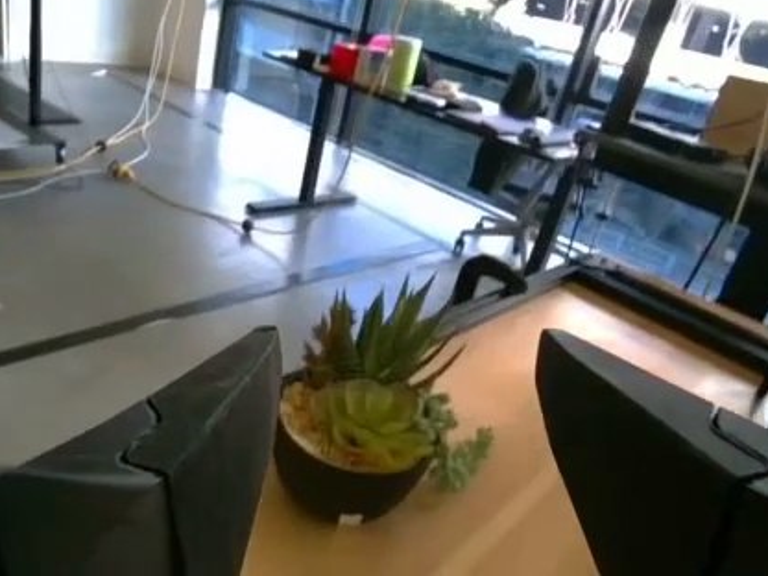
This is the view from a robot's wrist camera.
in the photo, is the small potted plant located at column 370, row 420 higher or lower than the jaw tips lower
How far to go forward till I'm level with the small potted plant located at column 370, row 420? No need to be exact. 0.18 meters
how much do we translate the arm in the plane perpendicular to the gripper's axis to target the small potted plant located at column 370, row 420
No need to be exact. left: 0.00 meters; down: 0.15 meters
